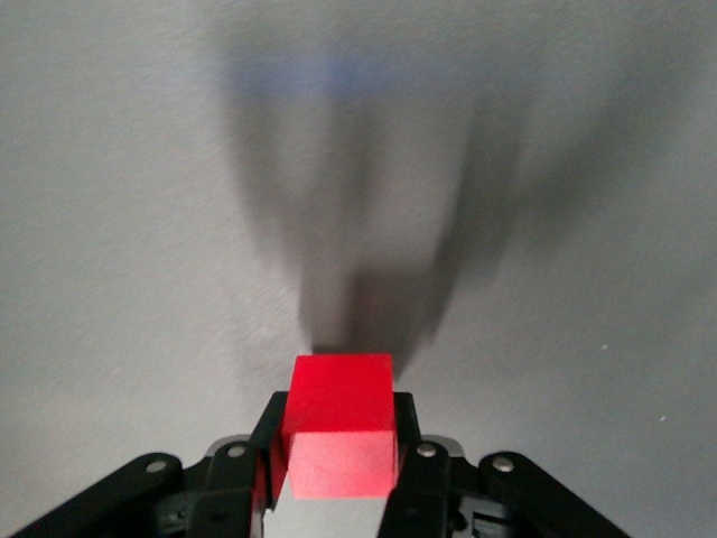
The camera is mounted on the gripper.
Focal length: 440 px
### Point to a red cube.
(342,424)

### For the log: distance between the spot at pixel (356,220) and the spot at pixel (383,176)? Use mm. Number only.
17

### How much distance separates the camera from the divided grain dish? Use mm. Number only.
not in frame

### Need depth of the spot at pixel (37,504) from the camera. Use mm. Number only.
228

